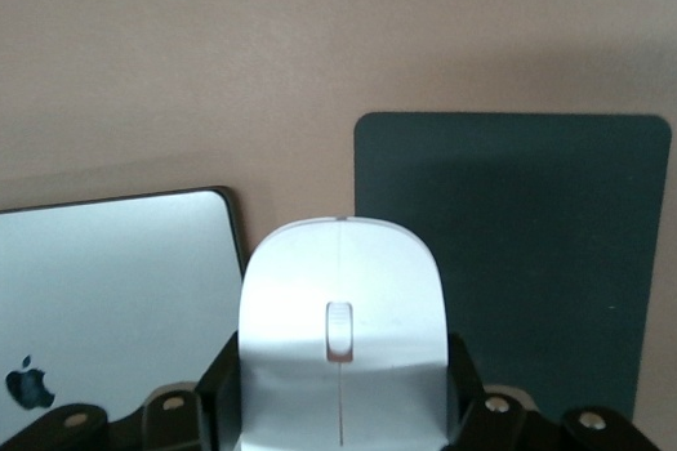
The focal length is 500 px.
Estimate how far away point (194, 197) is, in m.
0.274
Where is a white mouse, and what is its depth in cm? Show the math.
Pixel: (343, 349)
Endpoints: (240, 353), (446, 353)
Apparent span = 446 - 240 = 206 px
Real span ≈ 5.5 cm
Depth = focal length * real span / apparent span = 500 * 5.5 / 206 = 13.3 cm
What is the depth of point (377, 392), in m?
0.132
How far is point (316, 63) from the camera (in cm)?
26.4
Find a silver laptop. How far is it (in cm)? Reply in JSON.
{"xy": [103, 302], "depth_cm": 29.3}
